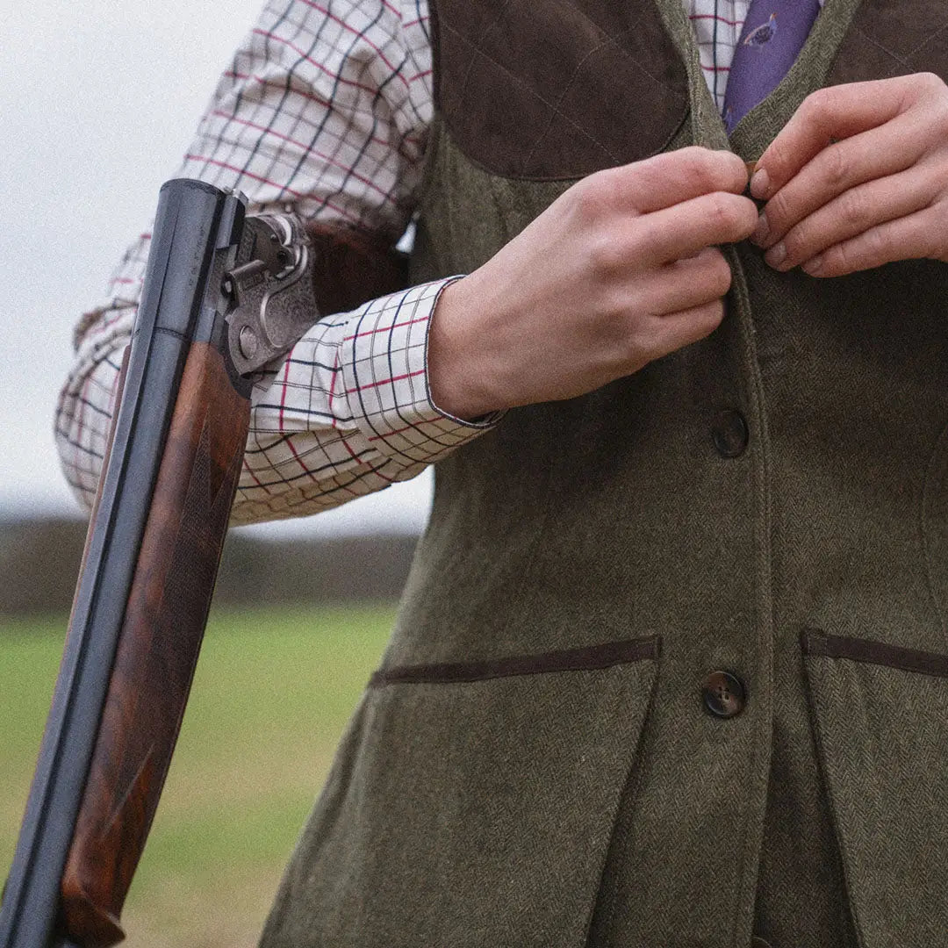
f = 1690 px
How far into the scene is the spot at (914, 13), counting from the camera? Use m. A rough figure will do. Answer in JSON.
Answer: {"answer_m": 0.77}
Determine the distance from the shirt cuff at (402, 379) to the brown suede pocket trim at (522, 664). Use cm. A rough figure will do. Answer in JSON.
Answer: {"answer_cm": 14}
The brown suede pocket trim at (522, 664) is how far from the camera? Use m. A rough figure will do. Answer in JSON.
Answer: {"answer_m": 0.79}
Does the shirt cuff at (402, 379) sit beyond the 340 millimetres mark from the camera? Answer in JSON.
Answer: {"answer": true}
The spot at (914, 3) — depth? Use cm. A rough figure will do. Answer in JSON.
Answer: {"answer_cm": 77}
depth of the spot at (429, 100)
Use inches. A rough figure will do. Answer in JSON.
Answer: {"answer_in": 33}
